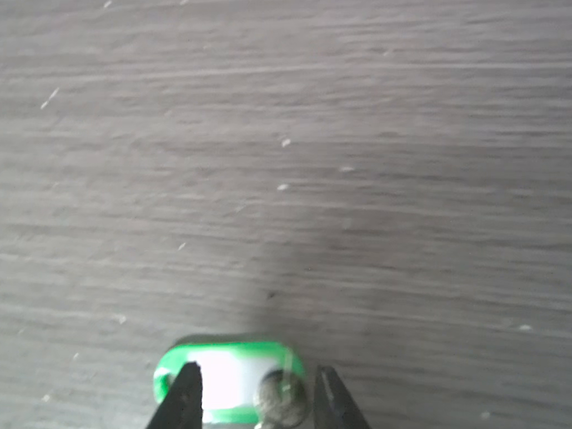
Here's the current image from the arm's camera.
How far must the end effector move forward until its tips are level with the keys at (229,379) in cm? Use a full sentence. The fingertips would draw level with the keys at (229,379) after a forward move of 1.5 cm.
How much left-right adjustment before the fingers are lined up with the keys at (229,379) in cm? Use a full sentence. The sideways correction needed to align the end effector with the keys at (229,379) is 0.8 cm left.
